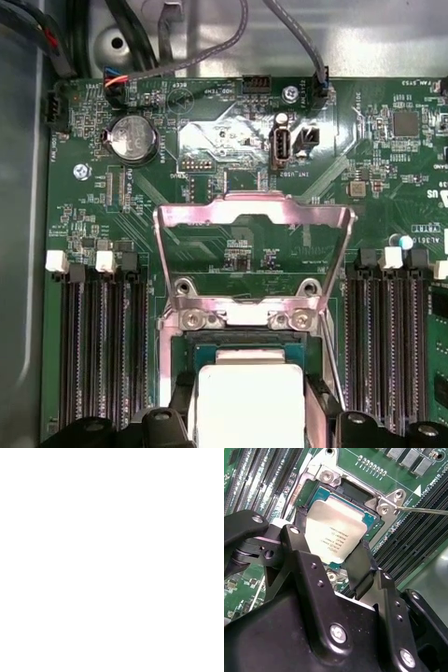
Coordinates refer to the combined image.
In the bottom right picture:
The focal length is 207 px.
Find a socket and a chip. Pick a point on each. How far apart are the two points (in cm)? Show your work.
Socket: at (352, 488), depth ≈ 13.9 cm
Chip: at (337, 528), depth ≈ 14.8 cm
Gap in the image plane ≈ 2.8 cm
Depth gap = 14.8 − 13.9 = 0.9 cm
Straight-line distance = √(gap in the image plane² + depth gap²) = √(2.8² + 0.9²) = 2.9 cm
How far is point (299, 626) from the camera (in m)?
0.067
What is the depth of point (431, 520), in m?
0.151
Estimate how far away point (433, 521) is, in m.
0.151
